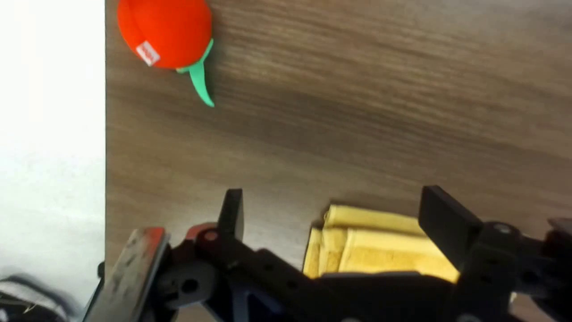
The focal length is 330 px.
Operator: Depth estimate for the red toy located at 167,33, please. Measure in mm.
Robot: 178 millimeters.
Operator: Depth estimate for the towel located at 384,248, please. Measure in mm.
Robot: 271 millimeters.
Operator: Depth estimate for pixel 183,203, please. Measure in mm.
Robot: 275 millimeters.
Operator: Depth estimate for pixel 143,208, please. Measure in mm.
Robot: 280 millimeters.
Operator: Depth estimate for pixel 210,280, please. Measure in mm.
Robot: 102 millimeters.
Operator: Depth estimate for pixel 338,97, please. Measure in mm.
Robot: 228 millimeters.
